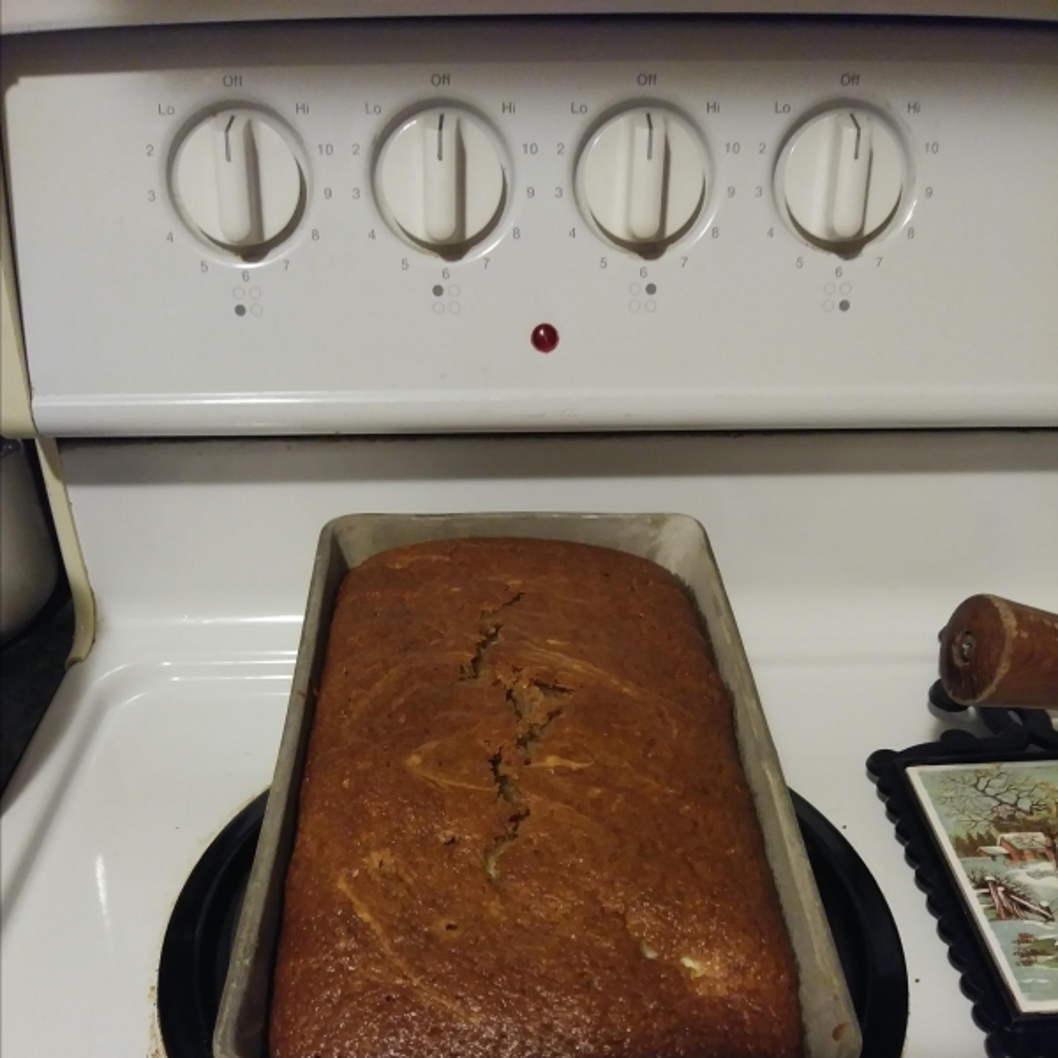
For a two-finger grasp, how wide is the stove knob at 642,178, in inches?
1.9 in

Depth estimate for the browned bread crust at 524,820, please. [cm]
42.7 cm

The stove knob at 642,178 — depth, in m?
0.470 m

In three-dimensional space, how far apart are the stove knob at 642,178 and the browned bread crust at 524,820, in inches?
8.3 in

